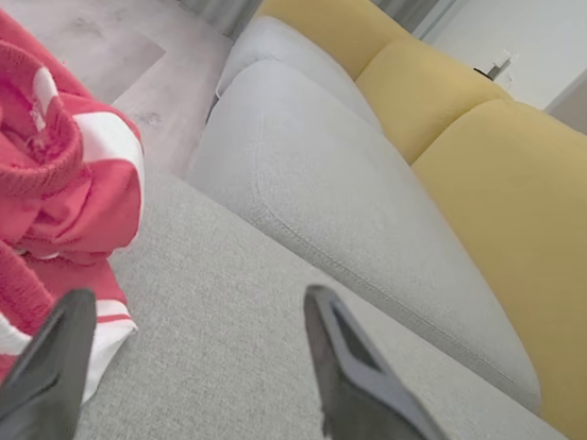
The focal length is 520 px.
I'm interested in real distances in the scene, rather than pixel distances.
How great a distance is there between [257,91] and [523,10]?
1.82 m

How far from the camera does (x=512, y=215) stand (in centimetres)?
122.3

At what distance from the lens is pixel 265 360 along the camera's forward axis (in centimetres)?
30.3

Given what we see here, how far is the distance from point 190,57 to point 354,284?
2.10 m

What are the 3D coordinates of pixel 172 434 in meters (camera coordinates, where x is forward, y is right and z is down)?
(0.219, -0.053, 0.095)

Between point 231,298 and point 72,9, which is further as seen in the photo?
point 72,9

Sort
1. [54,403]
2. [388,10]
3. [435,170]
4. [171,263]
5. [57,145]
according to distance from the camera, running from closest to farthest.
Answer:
[54,403], [57,145], [171,263], [435,170], [388,10]

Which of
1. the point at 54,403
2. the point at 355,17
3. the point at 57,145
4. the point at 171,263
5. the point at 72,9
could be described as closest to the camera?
the point at 54,403

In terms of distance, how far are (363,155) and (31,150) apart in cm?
93.3

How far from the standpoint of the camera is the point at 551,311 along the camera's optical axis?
3.167 feet

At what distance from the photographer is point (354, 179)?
0.92m

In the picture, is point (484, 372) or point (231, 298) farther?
point (484, 372)

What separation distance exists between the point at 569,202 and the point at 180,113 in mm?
1192

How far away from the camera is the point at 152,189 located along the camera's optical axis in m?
0.39

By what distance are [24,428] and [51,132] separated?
0.17 meters

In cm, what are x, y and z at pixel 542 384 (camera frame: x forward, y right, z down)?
(88.2, 39.4, 26.4)

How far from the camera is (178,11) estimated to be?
10.372ft

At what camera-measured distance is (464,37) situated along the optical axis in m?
2.93

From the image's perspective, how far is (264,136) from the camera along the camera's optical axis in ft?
2.89

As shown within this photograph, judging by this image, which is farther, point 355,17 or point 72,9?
point 355,17

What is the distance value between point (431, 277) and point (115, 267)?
59.2 centimetres

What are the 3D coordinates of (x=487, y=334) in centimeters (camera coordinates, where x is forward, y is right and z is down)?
(79.7, 27.7, 16.7)

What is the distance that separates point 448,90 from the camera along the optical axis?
187.7cm
